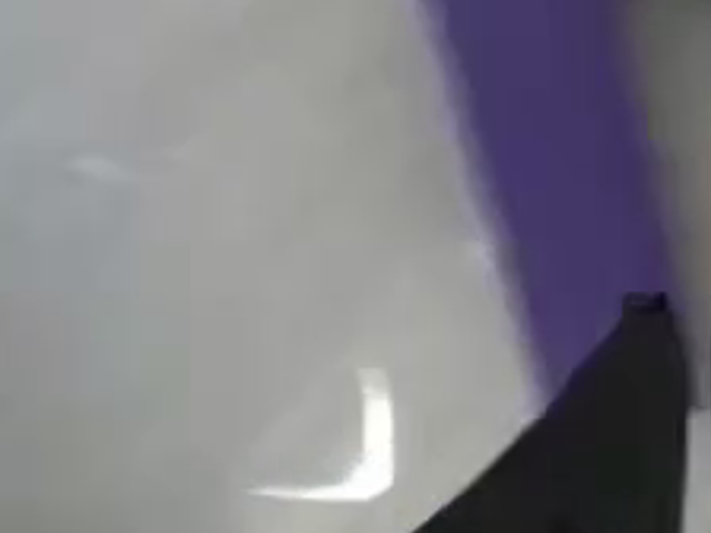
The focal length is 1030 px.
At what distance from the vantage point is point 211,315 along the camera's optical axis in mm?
182

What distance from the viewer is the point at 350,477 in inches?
7.30

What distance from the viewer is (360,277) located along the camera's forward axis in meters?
0.173

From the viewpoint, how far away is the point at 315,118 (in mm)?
165

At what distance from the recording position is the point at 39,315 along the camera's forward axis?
19.0cm

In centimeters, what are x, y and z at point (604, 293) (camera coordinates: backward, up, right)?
(-14.5, -0.4, 3.5)

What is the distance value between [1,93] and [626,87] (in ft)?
0.330

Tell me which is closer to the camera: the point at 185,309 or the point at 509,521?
the point at 509,521

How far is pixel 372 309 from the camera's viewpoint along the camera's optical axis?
0.174 metres

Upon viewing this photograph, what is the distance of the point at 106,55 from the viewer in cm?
17.1

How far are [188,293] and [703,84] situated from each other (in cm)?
9.1

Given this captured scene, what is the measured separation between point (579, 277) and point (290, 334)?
0.179 feet

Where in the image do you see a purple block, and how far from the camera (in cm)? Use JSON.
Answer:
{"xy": [541, 138], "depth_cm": 13.9}

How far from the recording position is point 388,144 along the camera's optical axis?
16.4 cm

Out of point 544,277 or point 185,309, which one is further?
point 185,309

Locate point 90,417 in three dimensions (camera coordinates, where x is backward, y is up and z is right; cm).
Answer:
(-19.4, -2.5, -4.3)

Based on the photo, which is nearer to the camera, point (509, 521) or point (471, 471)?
point (509, 521)

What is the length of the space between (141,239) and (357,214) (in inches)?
1.42
